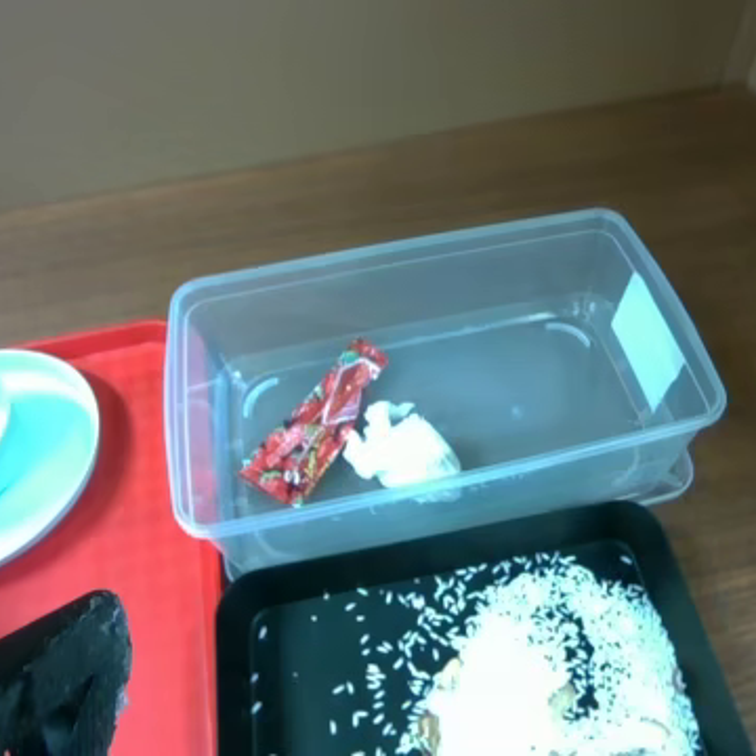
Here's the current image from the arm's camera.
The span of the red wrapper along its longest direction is 13.0 cm.
